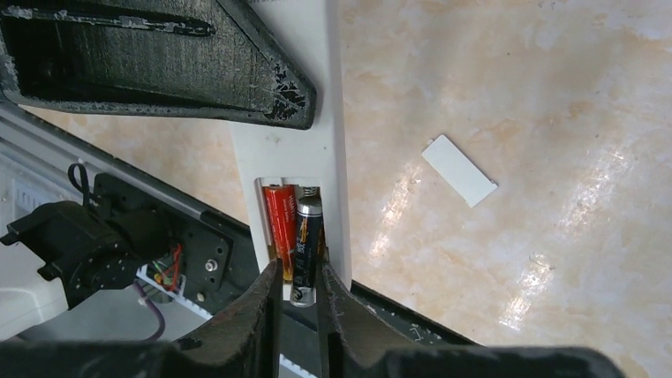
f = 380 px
measured fingertip distance to the red battery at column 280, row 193	3.3cm
